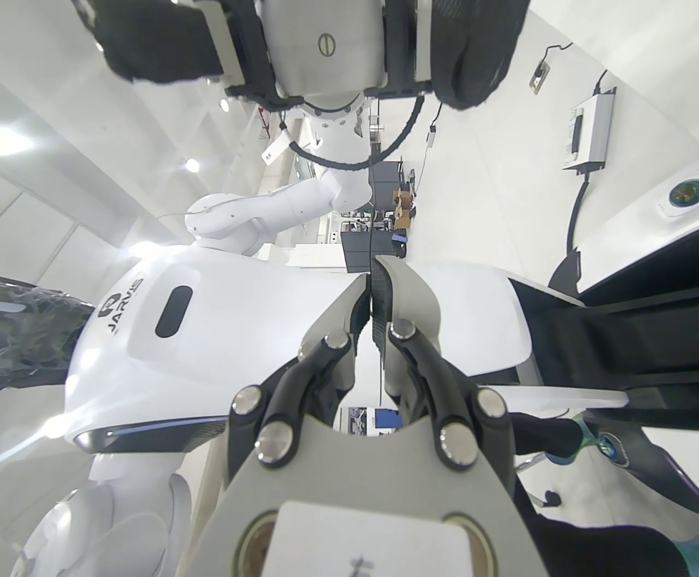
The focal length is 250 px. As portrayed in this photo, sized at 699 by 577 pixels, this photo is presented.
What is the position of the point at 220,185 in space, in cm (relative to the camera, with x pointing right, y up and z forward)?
(-308.3, 173.9, 499.6)

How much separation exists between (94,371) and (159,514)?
0.190 meters

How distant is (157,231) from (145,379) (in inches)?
193.53

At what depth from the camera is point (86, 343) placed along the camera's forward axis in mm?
292

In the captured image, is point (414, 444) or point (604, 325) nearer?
point (414, 444)

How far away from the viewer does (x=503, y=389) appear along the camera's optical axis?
0.326 metres

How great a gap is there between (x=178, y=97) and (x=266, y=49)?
5748mm

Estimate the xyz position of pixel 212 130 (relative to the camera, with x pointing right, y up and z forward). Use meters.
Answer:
(-3.065, 2.699, 4.720)

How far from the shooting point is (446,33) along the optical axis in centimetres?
9.7

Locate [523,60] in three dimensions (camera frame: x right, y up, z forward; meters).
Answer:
(0.908, 1.239, 1.440)

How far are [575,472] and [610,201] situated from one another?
3.479 ft

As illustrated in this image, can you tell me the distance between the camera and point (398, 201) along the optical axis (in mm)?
4599

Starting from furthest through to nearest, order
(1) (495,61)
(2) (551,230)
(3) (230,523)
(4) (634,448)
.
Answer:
(2) (551,230) > (4) (634,448) > (1) (495,61) > (3) (230,523)

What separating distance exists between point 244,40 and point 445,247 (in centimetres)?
292.0

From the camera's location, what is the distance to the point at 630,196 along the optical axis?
33.74 inches

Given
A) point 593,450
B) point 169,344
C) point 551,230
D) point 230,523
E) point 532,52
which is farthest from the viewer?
point 532,52

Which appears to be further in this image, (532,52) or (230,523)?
(532,52)

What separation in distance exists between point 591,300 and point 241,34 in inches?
32.95

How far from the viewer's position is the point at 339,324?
94mm

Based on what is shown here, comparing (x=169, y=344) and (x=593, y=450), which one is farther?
(x=593, y=450)

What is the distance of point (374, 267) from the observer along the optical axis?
118 mm

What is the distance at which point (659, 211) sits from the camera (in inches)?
19.15

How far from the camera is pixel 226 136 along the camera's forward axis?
505.0 cm
